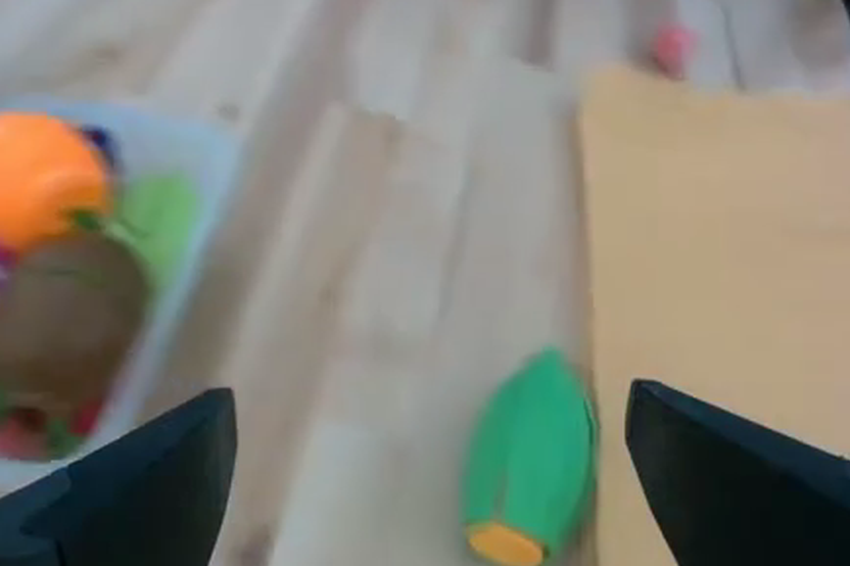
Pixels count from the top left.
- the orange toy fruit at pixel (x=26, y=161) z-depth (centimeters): 22.6
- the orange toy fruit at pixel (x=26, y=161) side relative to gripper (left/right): left
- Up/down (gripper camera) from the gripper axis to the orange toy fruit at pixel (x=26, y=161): up
